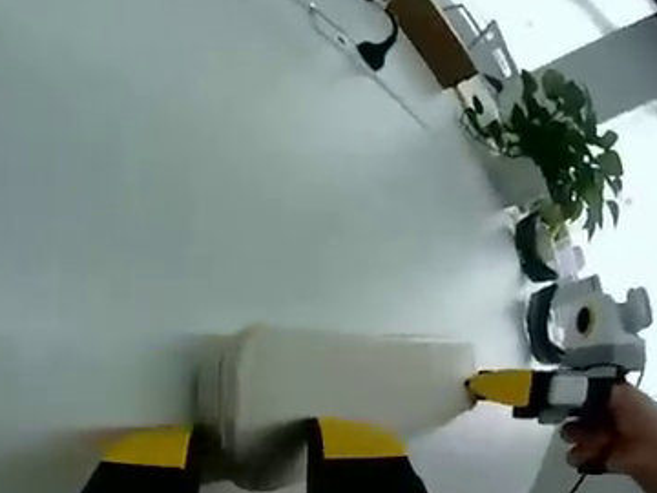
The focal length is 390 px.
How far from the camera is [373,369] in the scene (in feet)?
0.51

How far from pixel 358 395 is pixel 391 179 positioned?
0.732ft

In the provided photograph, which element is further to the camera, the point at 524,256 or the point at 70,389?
the point at 524,256

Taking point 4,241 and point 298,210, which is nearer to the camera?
point 4,241

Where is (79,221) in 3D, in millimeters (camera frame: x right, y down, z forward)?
(-83, -9, 110)

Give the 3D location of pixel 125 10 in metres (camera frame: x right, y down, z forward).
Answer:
(-0.099, -0.124, 0.151)

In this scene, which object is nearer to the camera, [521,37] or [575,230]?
[575,230]

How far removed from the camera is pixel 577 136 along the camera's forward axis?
776 mm

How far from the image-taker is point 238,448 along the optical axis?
3.80 inches

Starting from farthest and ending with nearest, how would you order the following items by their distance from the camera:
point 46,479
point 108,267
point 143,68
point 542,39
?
point 542,39
point 143,68
point 108,267
point 46,479

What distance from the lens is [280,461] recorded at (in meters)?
0.11

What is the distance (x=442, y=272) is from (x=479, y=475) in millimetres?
215

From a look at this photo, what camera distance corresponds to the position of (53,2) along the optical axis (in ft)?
0.38

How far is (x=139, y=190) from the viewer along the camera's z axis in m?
0.13

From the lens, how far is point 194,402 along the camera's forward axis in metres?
0.12

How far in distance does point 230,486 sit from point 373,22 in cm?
60.9

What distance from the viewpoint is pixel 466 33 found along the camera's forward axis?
2.65 m

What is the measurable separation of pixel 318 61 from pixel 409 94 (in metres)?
0.25

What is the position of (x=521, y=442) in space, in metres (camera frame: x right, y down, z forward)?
(0.319, 0.303, 0.503)

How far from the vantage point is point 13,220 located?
0.09 metres

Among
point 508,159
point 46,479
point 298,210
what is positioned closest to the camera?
point 46,479

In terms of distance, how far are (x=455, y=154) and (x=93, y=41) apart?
56.7cm

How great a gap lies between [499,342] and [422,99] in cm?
37.2
